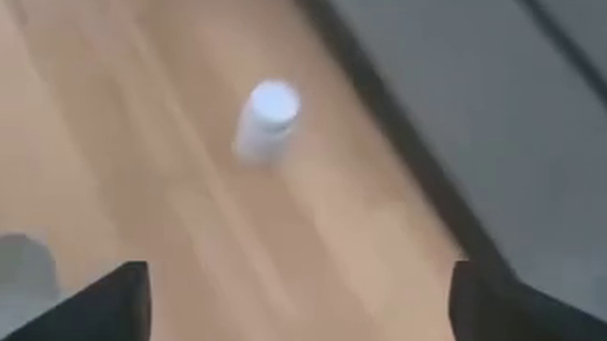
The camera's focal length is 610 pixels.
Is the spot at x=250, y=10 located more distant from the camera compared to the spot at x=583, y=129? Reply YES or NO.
NO
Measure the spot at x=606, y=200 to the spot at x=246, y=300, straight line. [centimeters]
151.9 centimeters
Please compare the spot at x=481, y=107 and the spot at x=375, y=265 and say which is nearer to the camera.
the spot at x=375, y=265
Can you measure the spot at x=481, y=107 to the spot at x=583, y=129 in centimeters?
31.4 centimeters
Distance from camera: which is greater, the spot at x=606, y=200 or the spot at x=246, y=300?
the spot at x=606, y=200
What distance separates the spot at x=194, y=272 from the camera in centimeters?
44.4 centimeters
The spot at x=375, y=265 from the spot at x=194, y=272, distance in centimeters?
14.4 centimeters
